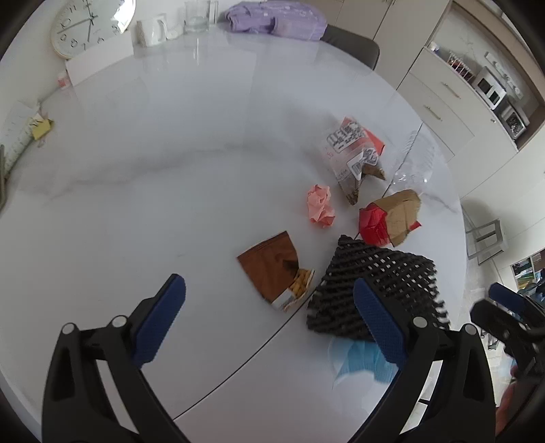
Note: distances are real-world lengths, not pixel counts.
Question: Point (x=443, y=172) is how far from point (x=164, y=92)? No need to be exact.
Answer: about 0.58 metres

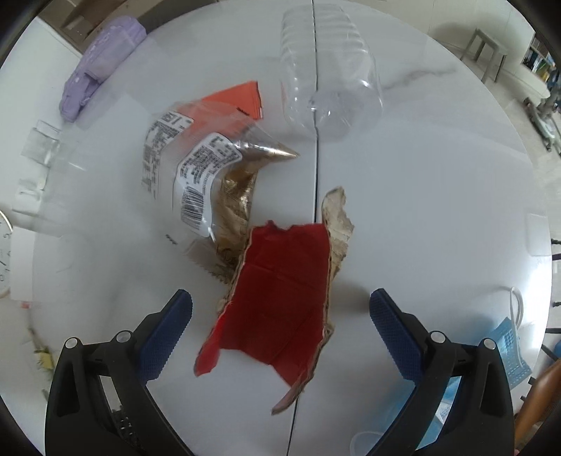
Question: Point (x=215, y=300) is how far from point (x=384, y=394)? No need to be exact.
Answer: about 0.13 metres

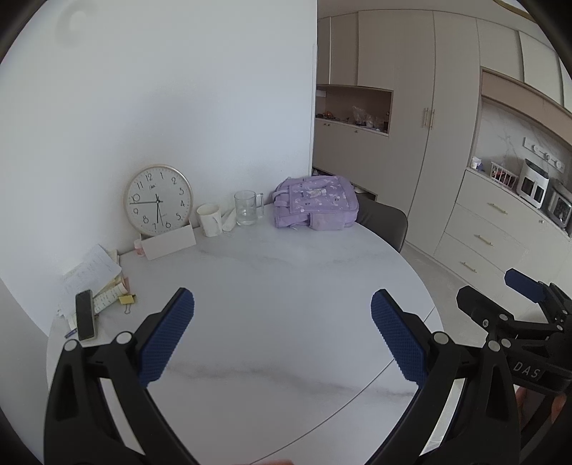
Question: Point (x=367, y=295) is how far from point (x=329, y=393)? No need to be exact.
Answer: about 0.30 metres

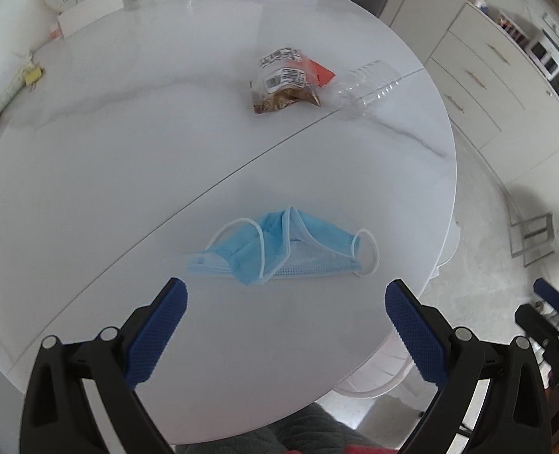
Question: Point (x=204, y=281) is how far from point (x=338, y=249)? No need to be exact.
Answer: about 0.13 metres

